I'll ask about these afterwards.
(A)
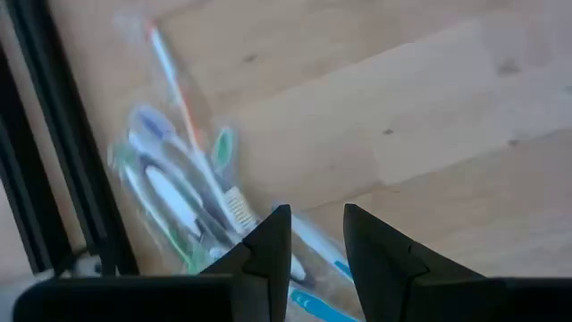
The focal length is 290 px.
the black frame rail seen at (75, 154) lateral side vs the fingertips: left
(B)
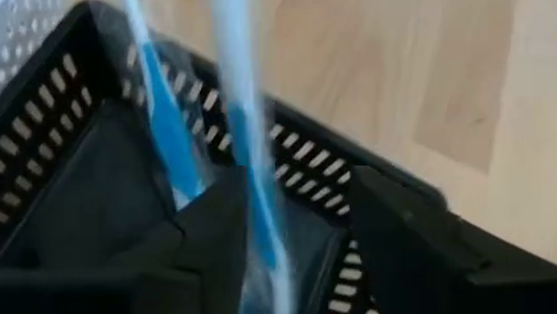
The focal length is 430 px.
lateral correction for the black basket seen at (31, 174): left
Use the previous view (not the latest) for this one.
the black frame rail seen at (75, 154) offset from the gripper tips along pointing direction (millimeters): 123
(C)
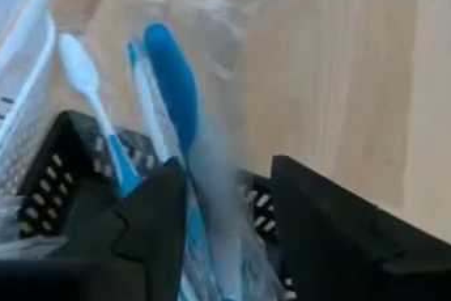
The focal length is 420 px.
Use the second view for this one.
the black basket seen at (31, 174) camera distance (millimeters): 161
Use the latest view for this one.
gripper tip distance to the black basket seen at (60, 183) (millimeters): 135
